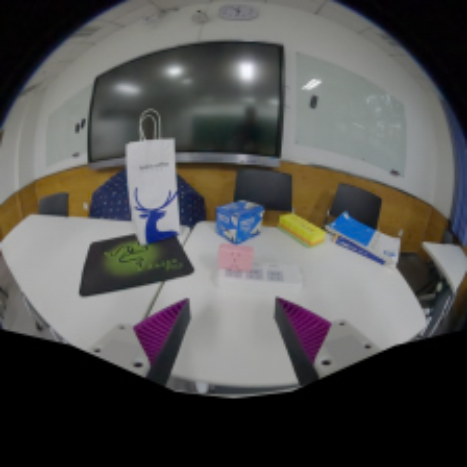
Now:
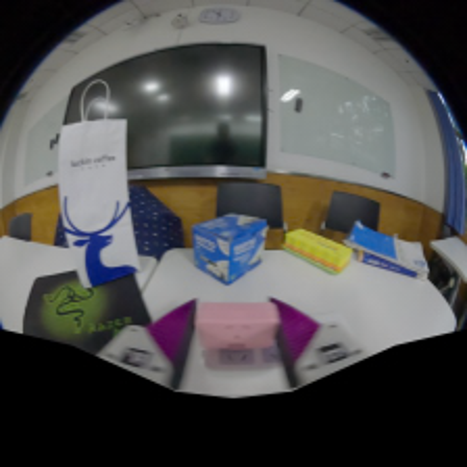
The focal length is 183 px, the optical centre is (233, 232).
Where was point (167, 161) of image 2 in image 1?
[191, 147]
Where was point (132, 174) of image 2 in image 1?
hidden
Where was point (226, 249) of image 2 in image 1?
[235, 222]
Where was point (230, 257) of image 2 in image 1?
[237, 227]
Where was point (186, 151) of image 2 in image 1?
[210, 139]
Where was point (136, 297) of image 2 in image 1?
[179, 249]
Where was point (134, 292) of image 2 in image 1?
[177, 247]
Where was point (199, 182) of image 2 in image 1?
[220, 166]
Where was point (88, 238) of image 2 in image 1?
[149, 213]
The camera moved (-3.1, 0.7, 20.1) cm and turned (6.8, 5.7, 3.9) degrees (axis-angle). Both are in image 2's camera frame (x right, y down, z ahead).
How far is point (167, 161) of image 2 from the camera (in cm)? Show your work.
Same point in image 1: (191, 147)
Lens distortion: too large to triangulate
Estimated depth ≈ 113.8 cm
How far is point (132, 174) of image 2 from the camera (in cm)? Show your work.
Same point in image 1: hidden, so can't triangulate
Estimated depth ≈ 112.8 cm
